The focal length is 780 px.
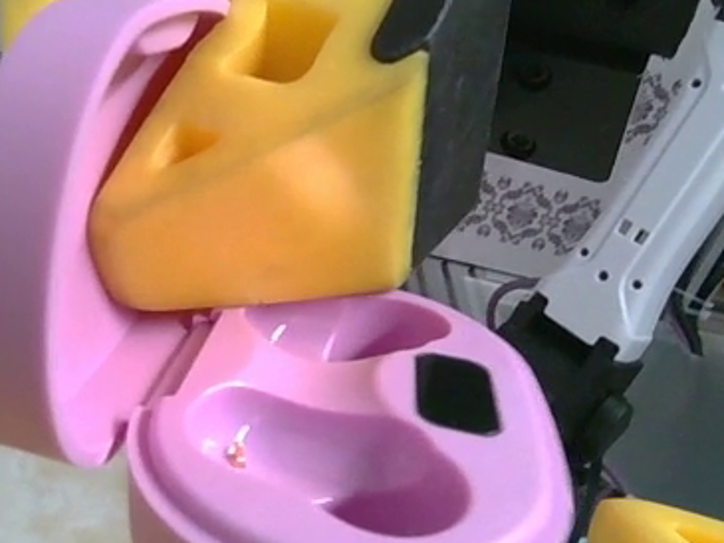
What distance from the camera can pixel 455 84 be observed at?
0.09 meters

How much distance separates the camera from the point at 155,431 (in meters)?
0.07

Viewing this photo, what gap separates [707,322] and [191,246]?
2.913 ft

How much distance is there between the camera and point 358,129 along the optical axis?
0.264ft

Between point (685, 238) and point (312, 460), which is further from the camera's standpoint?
point (685, 238)

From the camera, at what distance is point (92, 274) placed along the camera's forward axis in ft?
0.25

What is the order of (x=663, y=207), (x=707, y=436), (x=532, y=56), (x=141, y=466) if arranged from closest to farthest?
(x=141, y=466), (x=532, y=56), (x=663, y=207), (x=707, y=436)

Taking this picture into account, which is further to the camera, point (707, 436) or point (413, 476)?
point (707, 436)

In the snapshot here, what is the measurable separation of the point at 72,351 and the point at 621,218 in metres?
0.42

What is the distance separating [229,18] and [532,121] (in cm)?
7.3

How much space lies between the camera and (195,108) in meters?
0.08

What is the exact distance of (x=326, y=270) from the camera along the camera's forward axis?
0.09m

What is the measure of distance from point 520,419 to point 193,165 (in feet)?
0.14

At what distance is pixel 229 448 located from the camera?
0.08 metres

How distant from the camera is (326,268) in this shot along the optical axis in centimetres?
9.3

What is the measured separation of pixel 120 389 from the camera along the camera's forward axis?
8.1 cm

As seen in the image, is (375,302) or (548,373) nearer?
(375,302)

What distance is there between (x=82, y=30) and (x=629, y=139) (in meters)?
0.76

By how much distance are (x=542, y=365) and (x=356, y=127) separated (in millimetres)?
411

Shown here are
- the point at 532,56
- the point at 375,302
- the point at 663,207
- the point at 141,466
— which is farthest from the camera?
the point at 663,207

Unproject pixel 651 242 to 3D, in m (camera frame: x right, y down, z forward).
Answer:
(0.159, -0.016, 0.450)

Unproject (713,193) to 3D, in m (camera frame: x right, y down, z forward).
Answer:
(0.188, -0.042, 0.439)

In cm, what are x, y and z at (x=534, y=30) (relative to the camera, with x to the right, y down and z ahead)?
(2.9, -4.1, 13.4)
